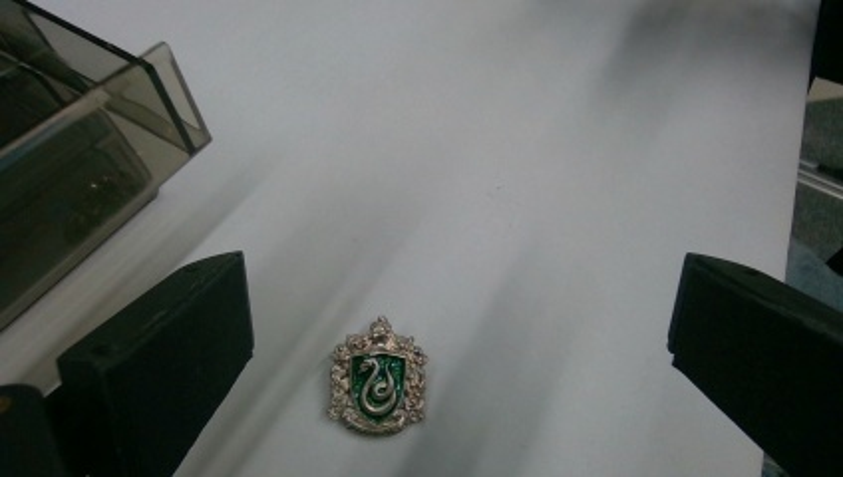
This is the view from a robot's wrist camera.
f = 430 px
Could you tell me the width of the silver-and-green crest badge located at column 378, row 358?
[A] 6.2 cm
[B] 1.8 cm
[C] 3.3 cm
[C] 3.3 cm

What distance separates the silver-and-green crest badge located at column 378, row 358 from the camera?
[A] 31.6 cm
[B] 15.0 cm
[B] 15.0 cm

